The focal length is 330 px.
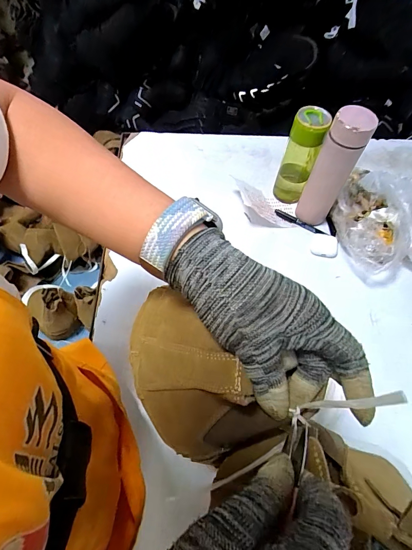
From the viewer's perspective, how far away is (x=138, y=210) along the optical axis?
23.7 centimetres

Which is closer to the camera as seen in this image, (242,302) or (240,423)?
(242,302)

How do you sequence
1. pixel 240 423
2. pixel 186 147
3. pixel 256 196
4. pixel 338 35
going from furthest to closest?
pixel 338 35 > pixel 186 147 > pixel 256 196 > pixel 240 423

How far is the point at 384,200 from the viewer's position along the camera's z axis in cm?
67.4

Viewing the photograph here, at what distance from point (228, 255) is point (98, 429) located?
0.716 feet

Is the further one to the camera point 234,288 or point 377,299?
point 377,299

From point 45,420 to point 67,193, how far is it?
0.532 feet

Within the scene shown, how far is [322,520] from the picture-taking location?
156 mm

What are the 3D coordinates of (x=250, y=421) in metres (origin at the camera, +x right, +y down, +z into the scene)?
(0.033, 0.109, 0.242)

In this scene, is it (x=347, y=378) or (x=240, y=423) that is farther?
(x=240, y=423)

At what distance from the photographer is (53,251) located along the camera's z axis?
4.808ft

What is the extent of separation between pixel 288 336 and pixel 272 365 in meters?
0.023

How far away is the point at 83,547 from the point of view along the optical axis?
0.262 meters

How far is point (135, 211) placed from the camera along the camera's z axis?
238 mm

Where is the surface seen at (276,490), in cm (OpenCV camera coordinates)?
(3.9, 11.9, 18.0)

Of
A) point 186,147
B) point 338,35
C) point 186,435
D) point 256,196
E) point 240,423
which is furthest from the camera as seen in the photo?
point 338,35

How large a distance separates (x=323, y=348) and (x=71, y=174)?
218 millimetres

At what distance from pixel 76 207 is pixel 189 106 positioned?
1.282m

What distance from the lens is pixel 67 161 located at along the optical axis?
0.792 feet

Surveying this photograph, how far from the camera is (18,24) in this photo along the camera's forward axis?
155.3 centimetres

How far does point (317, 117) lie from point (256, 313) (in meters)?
0.516

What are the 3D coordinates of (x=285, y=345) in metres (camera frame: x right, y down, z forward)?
(0.054, 0.048, 0.221)

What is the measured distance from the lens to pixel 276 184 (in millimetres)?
720
